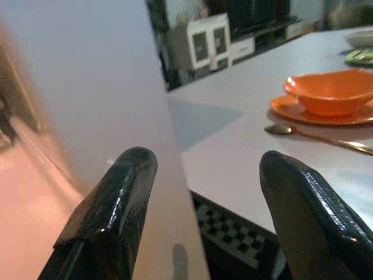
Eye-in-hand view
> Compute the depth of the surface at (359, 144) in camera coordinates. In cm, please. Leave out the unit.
36.1
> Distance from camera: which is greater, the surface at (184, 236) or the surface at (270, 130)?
surface at (270, 130)
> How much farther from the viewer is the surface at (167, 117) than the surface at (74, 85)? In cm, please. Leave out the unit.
5.5
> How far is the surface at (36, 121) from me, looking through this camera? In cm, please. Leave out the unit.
12.5
